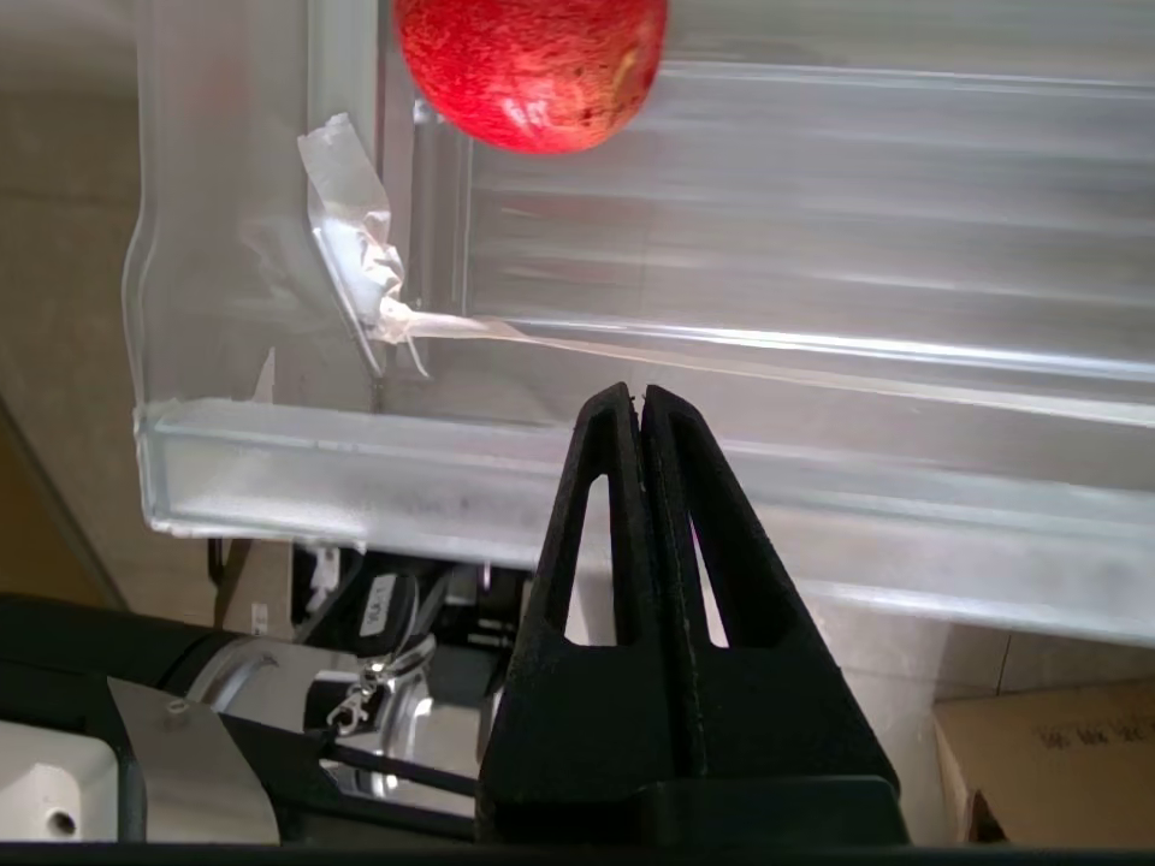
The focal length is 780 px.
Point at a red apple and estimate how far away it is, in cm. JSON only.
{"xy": [534, 67], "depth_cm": 22.2}
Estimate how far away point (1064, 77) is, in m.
0.268
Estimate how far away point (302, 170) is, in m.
0.265
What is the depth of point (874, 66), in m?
0.275
